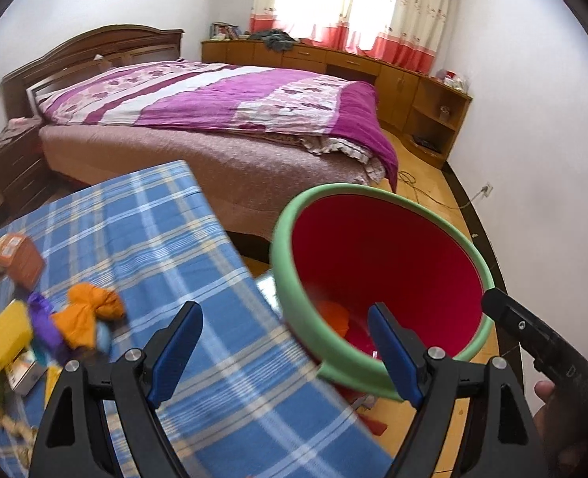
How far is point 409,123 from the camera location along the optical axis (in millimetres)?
2154

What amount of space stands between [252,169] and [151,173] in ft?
1.088

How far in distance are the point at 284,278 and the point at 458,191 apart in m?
1.969

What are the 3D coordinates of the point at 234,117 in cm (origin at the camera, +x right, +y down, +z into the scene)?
(-17.5, -36.4, 64.3)

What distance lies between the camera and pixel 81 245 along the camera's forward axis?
20.0 centimetres

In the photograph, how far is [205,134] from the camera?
65.2 cm

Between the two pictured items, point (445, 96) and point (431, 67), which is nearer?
point (445, 96)

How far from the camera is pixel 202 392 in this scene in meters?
0.137

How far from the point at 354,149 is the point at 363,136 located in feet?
0.164

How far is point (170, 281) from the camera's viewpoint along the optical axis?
197 millimetres

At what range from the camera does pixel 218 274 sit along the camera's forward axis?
0.212 metres

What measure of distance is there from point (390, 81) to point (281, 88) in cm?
187.2

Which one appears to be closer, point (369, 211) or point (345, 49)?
point (369, 211)

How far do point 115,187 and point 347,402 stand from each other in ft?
1.273

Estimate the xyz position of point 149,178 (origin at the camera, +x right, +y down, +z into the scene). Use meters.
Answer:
(-0.214, -0.090, 0.307)

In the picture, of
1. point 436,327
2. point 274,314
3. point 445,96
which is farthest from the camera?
point 445,96

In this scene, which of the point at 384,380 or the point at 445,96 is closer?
the point at 384,380

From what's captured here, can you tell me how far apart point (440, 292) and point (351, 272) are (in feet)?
0.487

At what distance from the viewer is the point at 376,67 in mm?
2116

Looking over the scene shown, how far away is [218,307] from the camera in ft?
0.620

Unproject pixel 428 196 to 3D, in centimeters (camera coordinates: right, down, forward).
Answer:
(97.9, -30.7, 154.3)

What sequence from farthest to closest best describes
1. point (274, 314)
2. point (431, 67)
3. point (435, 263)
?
point (431, 67) > point (435, 263) > point (274, 314)

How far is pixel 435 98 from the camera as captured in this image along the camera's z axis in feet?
5.961
